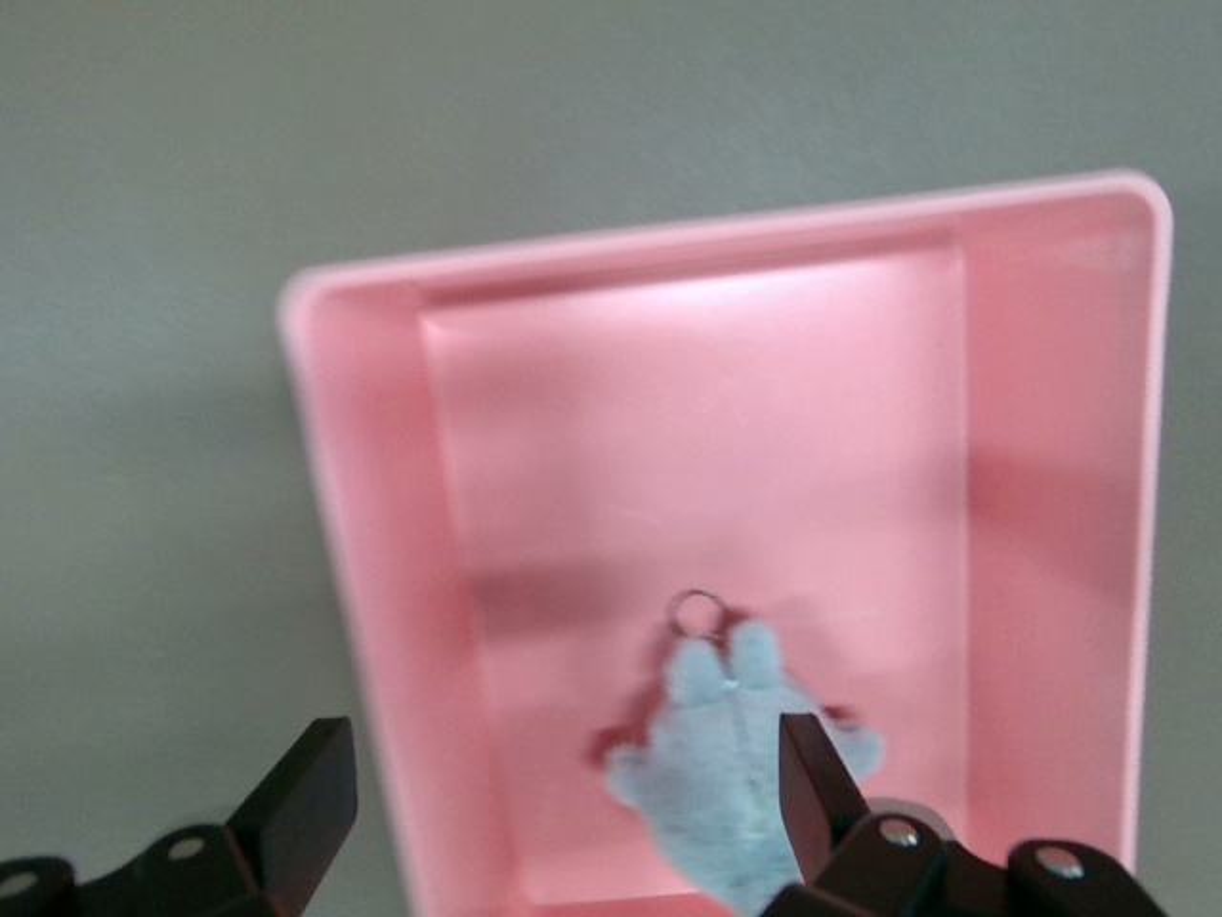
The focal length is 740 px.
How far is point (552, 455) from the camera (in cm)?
31.0
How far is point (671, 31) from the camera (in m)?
0.271
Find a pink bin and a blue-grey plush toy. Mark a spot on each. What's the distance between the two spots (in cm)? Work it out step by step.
Pink bin: pixel (867, 421), depth ≈ 30.4 cm
Blue-grey plush toy: pixel (701, 782), depth ≈ 28.2 cm
Gap in the image plane ≈ 15.6 cm
Depth gap = 30.4 - 28.2 = 2.2 cm
Straight-line distance = sqrt(gap in the image plane^2 + depth gap^2) = sqrt(15.6^2 + 2.2^2) = 15.8 cm
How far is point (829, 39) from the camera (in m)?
0.271
